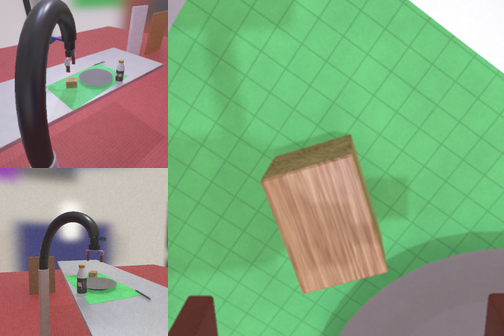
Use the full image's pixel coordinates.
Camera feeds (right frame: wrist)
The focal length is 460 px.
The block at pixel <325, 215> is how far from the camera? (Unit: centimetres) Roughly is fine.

23 cm

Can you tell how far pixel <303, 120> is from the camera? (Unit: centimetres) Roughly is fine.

27 cm

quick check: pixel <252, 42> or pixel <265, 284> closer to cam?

Pixel <252, 42>

